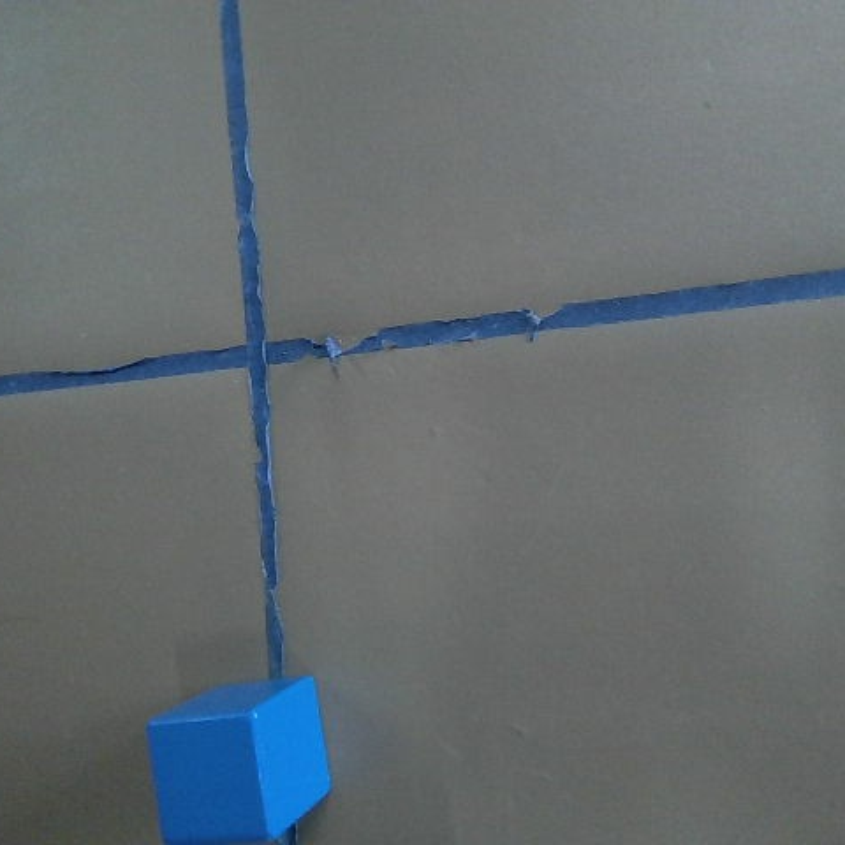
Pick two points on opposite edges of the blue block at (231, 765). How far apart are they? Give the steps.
True size ~ 6.7 cm
Edge pixels: (153, 777), (324, 751)
Size in pixels = sqrt((324 - 153)**2 + (777 - 751)**2) = 173 px
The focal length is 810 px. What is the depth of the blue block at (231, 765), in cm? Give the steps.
Depth = focal length * true size / size in pixels = 810 * 6.7 / 173 = 31.4 cm
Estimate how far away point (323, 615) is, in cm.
35.2
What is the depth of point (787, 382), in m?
0.305
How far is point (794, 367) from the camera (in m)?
0.304
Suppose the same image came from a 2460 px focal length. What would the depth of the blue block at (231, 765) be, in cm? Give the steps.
Depth = focal length * true size / size in pixels = 2460 * 6.7 / 173 = 95.3 cm
